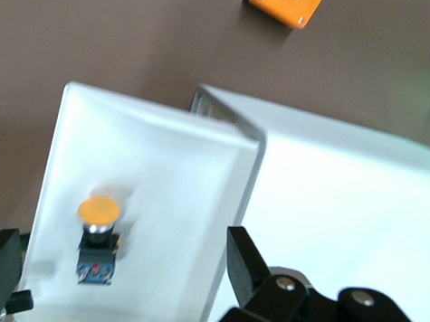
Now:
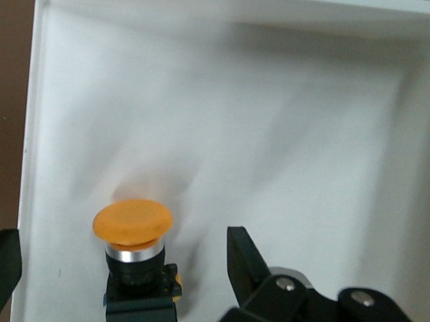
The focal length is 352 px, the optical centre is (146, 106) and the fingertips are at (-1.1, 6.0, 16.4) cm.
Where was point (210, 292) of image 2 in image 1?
[135, 249]
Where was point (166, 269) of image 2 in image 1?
[113, 236]
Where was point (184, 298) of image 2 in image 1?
[121, 251]
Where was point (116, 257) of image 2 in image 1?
[88, 229]
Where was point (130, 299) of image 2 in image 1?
[92, 248]
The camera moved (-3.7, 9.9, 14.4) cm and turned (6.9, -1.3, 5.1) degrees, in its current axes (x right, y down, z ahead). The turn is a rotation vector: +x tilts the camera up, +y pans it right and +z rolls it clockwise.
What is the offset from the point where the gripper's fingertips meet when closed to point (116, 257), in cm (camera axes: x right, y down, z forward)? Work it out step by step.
In image 1: (88, 229)
Lens distortion: too large to triangulate
Estimated depth ~ 20.2 cm
Right of the camera = (x - centre x) * depth / focal length = (116 - 146) * 20.2 / 352 = -1.7 cm
Down from the camera = (y - centre y) * depth / focal length = (257 - 106) * 20.2 / 352 = 8.7 cm
From the fingertips = (right, down, depth) - fingertips = (-1.7, 8.7, 20.2) - (-1.1, 6.0, 16.4) = (-0.6, 2.7, 3.8) cm
Is that point where the fingertips would close? no
